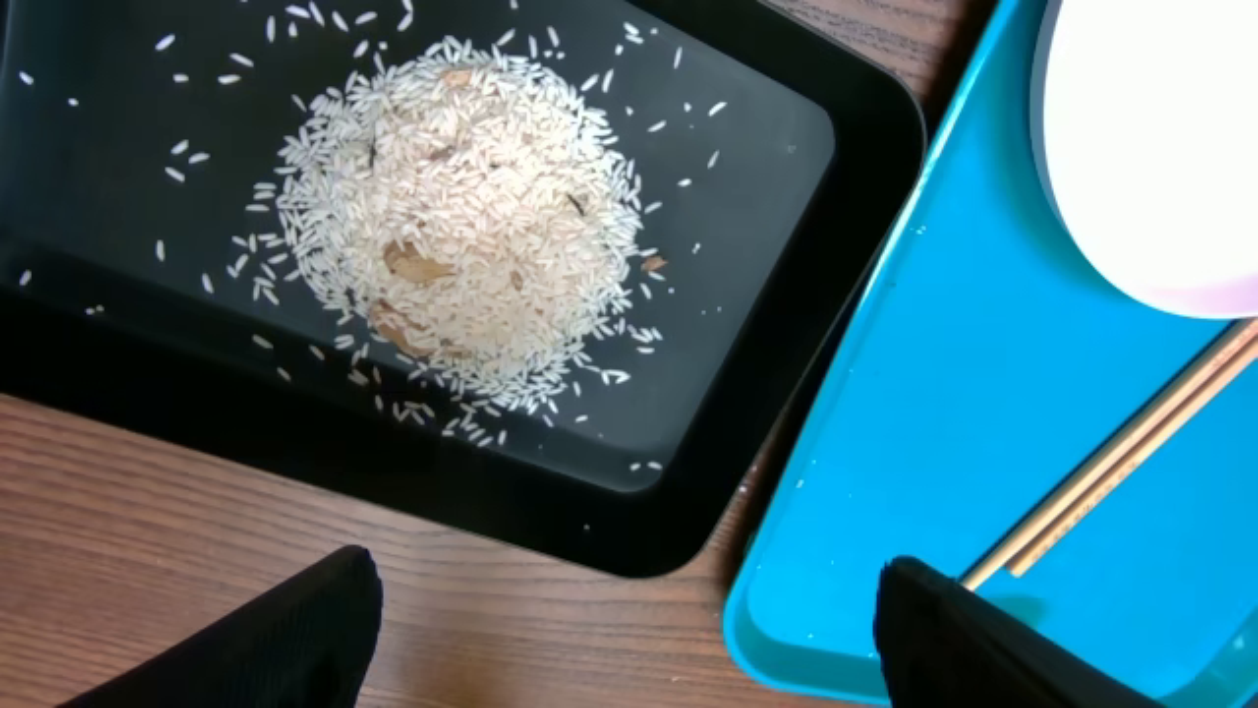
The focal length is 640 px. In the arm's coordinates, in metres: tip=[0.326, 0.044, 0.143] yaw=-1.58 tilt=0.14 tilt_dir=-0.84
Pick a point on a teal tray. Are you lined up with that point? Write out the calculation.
Teal tray: pixel (924, 374)
Where the gripper would land: (586, 308)
Error right in the picture ≈ 0.136 m
Error up in the picture ≈ -0.031 m
Picture right, in the arm's axes = (cos(yaw), sin(yaw)) = (cos(-1.58), sin(-1.58)) = (-0.009, -1.000)
Picture up, in the arm's axes = (-sin(yaw), cos(yaw)) = (1.000, -0.009)
Move = error right × picture right + error up × picture up = 0.136 × (-0.009, -1.000) + (-0.031) × (1.000, -0.009) = (-0.032, -0.136) m
Target = tip + move = (0.326, 0.044) + (-0.032, -0.136) = (0.294, -0.092) m
Length of the move = √((-0.032)² + (-0.136)²) = 0.140 m
Lined up (within 0.02 m)? 0.140 ≥ 0.02, so no
